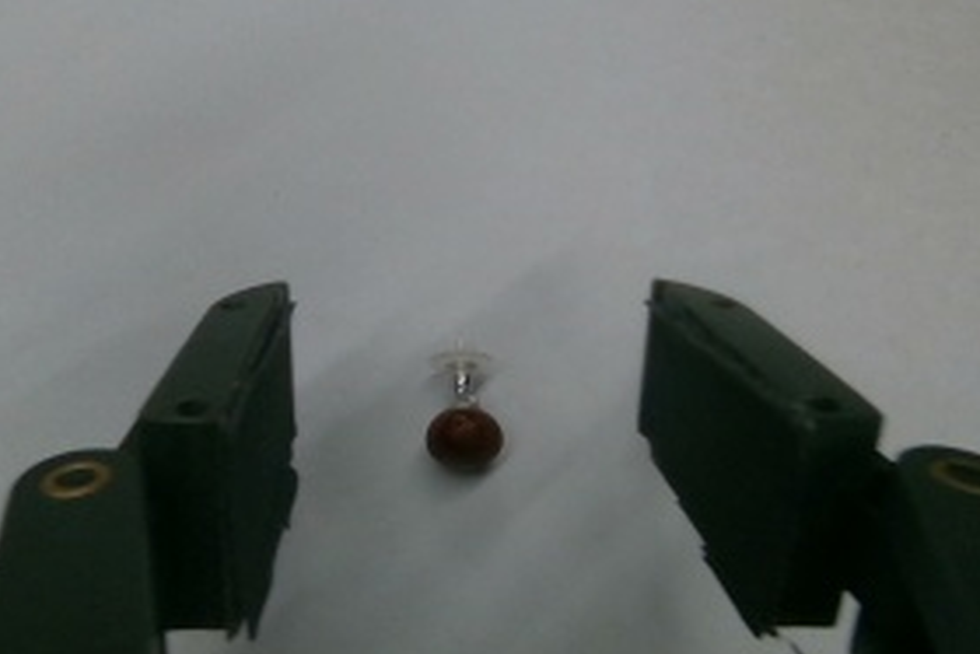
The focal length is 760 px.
How wide should I open the fingers to get around the small dark red bead?
1: 1.1 cm 2: 2.1 cm
Answer: 1
What depth would a depth sensor at the camera report for the small dark red bead?
1: 4.7 cm 2: 11.6 cm 3: 7.3 cm
Answer: 2
